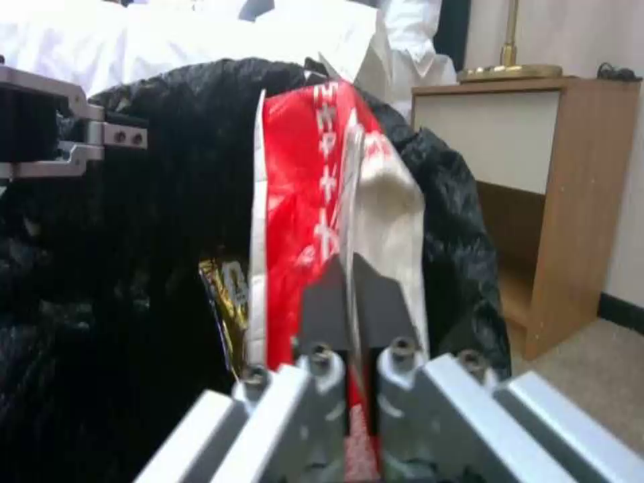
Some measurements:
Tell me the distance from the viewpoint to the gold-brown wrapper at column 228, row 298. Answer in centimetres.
around 28.7 cm
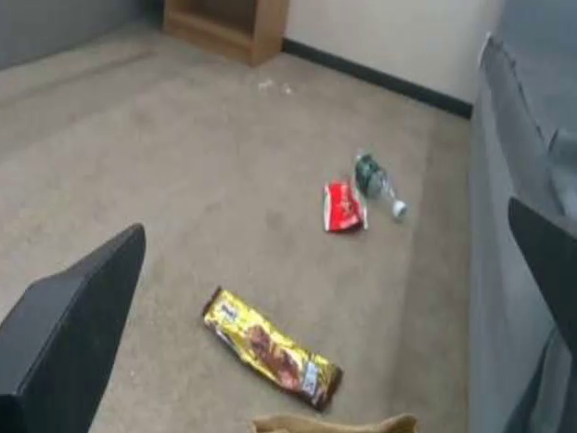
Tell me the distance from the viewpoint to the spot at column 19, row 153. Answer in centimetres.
around 91.3 cm
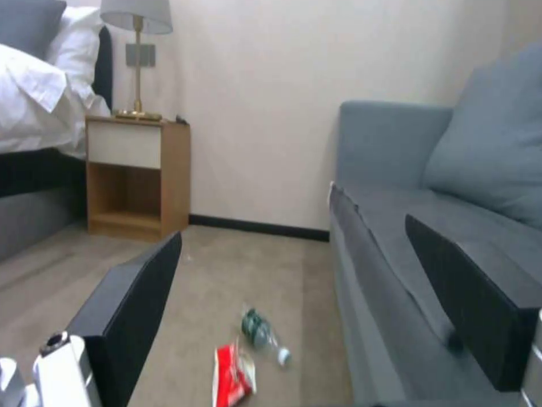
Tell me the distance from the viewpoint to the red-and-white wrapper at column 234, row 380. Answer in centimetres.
around 62.3 cm
